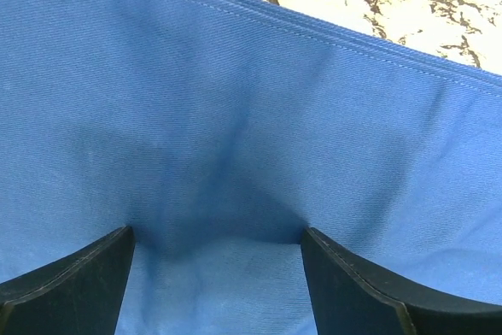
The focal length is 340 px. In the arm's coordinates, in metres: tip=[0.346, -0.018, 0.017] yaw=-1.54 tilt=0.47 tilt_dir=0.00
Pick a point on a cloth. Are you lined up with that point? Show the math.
Cloth: pixel (213, 119)
Where the gripper would land: (216, 235)
Offset right in the image ≈ 0.001 m
Offset up in the image ≈ 0.052 m
Image right, in the arm's axes = (cos(yaw), sin(yaw)) = (cos(-1.54), sin(-1.54)) = (0.031, -1.000)
Image up, in the arm's axes = (-sin(yaw), cos(yaw)) = (1.000, 0.031)
Move = offset right * image right + offset up * image up = 0.001 * (0.031, -1.000) + 0.052 * (1.000, 0.031) = (0.052, 0.001) m
Target = tip + move = (0.346, -0.018) + (0.052, 0.001) = (0.398, -0.017) m
Distance to move = sqrt(0.052^2 + 0.001^2) = 0.052 m
Lined up (within 0.02 m)? 0.052 >= 0.02, so no
